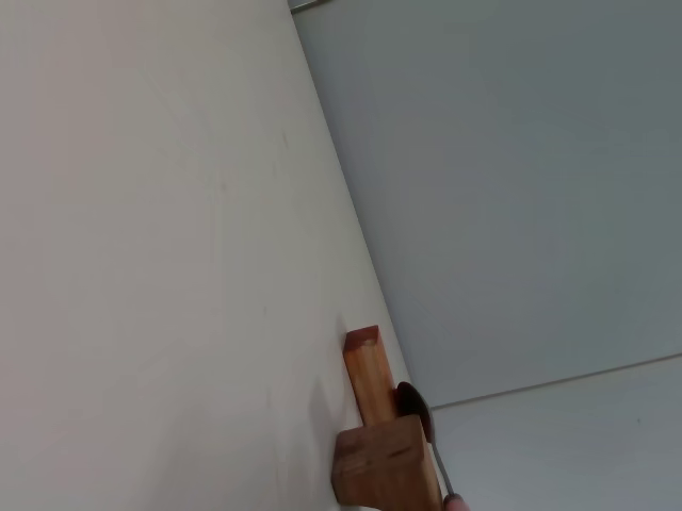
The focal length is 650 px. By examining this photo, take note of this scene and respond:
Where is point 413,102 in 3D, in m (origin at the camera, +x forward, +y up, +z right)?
(0.499, 0.120, 0.061)

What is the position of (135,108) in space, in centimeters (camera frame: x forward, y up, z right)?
(13.4, 3.1, -4.1)

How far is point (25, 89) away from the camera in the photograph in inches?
3.75

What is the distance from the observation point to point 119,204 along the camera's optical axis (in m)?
0.115

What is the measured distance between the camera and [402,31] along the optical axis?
1.546 ft

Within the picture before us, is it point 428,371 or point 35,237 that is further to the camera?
point 428,371

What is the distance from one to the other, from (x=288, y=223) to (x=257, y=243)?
5.8 cm

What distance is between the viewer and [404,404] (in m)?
0.286

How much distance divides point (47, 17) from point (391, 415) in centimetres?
22.3

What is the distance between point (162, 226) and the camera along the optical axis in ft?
0.429

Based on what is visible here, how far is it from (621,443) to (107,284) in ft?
2.325

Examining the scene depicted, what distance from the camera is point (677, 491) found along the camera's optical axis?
28.90 inches

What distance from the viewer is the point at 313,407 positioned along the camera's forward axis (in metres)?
0.215

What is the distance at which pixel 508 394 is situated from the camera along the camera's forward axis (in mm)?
658

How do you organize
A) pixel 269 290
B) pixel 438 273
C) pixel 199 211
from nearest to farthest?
1. pixel 199 211
2. pixel 269 290
3. pixel 438 273

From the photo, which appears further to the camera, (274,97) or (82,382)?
(274,97)

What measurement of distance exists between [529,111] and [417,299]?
194mm
